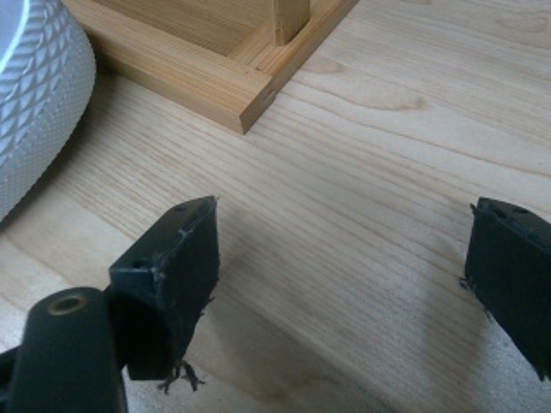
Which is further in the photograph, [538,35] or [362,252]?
[538,35]

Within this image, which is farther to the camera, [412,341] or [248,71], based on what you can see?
[248,71]

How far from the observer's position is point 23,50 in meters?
0.102

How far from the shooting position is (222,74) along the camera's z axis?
5.10 inches

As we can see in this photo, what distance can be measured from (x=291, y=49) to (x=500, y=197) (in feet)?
0.287

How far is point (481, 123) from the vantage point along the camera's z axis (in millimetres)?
125

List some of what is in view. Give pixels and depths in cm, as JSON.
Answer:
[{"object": "white sole", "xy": [0, 110], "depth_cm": 10.0}]

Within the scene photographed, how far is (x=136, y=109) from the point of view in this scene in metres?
0.139

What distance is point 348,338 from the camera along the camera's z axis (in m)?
0.095

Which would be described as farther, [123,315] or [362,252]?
[362,252]

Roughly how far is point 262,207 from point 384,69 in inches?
2.91

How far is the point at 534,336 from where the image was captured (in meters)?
0.067

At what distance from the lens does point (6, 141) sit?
103 mm

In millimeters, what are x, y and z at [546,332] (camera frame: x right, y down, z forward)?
(49, 23, 63)

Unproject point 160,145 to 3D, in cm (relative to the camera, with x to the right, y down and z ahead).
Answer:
(-3.8, -2.1, 13.0)

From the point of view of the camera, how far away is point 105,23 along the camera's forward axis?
5.81 inches

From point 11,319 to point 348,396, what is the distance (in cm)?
9.0
